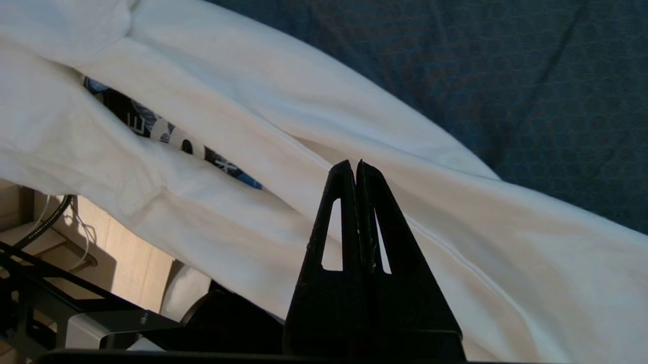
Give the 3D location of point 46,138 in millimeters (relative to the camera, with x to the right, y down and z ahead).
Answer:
(-192, -30, 224)

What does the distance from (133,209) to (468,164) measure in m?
0.220

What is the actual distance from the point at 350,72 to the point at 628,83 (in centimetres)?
12.0

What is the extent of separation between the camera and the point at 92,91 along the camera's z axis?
21.4 cm

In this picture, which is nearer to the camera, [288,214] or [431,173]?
[431,173]

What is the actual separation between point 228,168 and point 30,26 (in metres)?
0.135

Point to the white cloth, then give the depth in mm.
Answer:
[455, 228], 159 mm

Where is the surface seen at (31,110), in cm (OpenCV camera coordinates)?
(-19.9, -4.8, 22.0)

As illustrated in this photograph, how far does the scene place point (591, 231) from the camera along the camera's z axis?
0.453 ft

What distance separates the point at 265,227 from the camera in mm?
190

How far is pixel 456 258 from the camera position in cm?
15.9

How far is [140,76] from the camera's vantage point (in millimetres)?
175

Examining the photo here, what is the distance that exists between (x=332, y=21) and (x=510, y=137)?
0.110 meters

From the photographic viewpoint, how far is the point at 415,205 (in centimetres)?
16.0

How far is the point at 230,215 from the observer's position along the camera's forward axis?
7.68 inches

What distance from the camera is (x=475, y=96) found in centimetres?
16.3

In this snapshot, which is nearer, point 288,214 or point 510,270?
point 510,270

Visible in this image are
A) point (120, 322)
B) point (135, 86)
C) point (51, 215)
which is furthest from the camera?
point (51, 215)
